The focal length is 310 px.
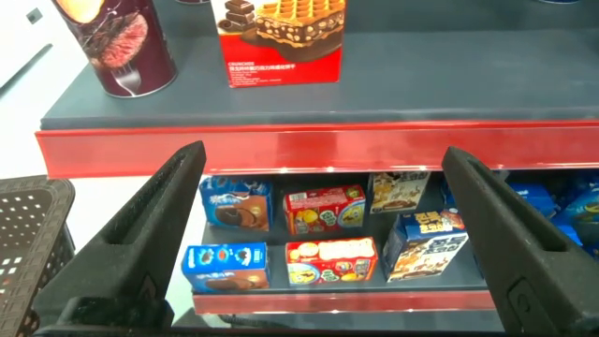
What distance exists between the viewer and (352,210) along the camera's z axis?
569 mm

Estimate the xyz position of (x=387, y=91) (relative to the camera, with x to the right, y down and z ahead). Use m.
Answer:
(0.074, -0.068, 0.260)

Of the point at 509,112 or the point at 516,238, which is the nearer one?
the point at 516,238

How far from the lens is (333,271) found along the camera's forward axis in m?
0.516

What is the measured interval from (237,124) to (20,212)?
0.745 ft

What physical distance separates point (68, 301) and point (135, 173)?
21.2 centimetres

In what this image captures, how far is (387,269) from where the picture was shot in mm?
539

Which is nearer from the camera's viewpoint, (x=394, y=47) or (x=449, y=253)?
(x=394, y=47)

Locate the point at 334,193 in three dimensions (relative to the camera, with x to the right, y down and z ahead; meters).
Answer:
(0.065, 0.039, 0.562)

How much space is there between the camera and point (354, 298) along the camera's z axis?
538mm

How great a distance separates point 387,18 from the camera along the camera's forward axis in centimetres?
34.9

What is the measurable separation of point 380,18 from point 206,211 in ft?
1.479

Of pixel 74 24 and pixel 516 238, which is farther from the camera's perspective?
pixel 74 24

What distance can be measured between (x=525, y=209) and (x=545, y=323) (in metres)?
0.031

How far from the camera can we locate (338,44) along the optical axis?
245 millimetres

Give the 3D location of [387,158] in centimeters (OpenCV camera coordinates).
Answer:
(7.1, -1.1, 25.0)

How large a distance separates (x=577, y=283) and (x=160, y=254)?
0.344 feet

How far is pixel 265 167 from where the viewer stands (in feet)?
0.833

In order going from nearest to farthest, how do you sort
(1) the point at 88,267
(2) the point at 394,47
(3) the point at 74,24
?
(1) the point at 88,267, (3) the point at 74,24, (2) the point at 394,47

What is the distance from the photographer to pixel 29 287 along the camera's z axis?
224 mm

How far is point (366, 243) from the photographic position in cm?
50.6

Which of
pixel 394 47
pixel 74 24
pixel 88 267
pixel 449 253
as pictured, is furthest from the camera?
pixel 449 253

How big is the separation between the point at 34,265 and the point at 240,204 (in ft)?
1.170
